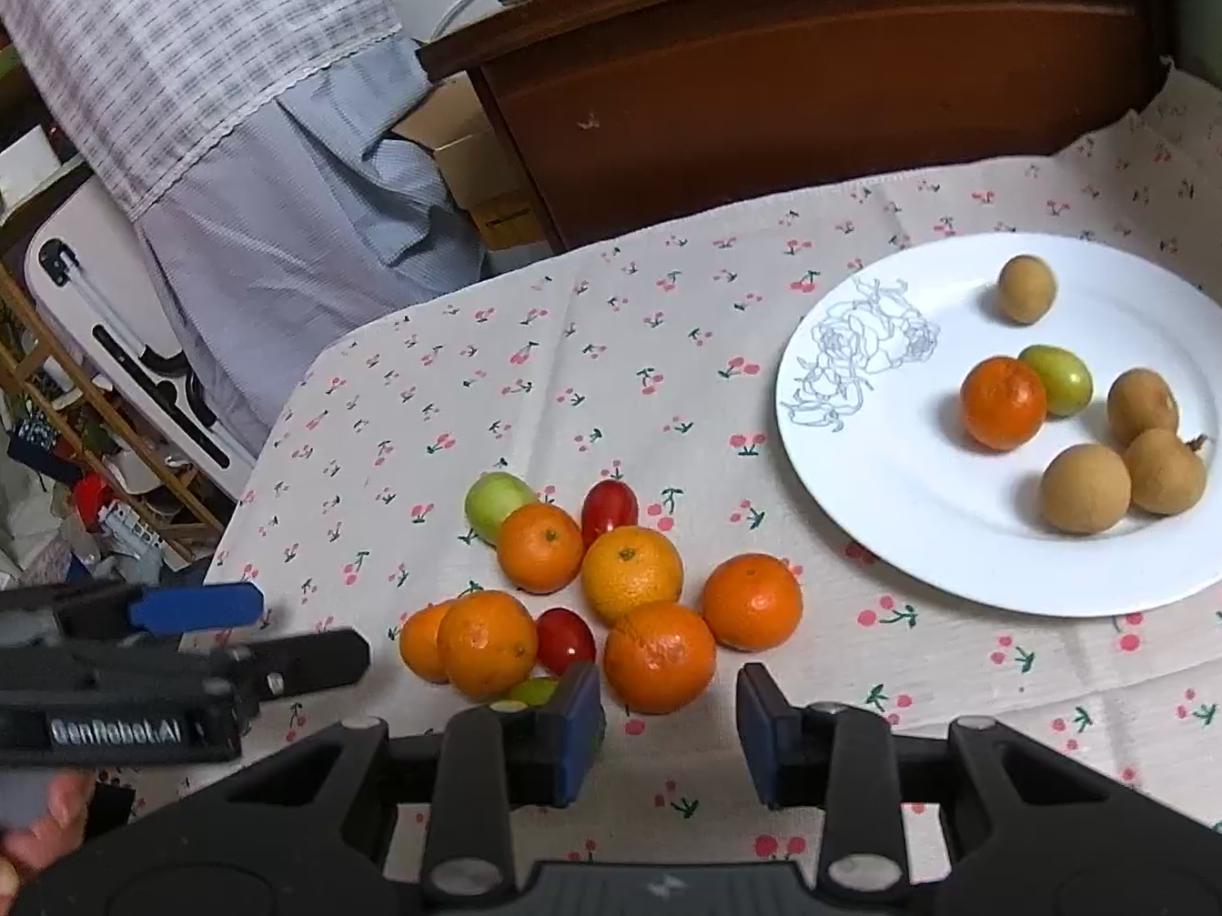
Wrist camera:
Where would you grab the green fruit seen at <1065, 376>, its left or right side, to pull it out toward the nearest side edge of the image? right
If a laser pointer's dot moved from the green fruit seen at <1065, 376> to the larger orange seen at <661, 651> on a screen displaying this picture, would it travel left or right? left
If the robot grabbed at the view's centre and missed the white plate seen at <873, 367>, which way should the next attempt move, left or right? right
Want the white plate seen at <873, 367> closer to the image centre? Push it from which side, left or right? right
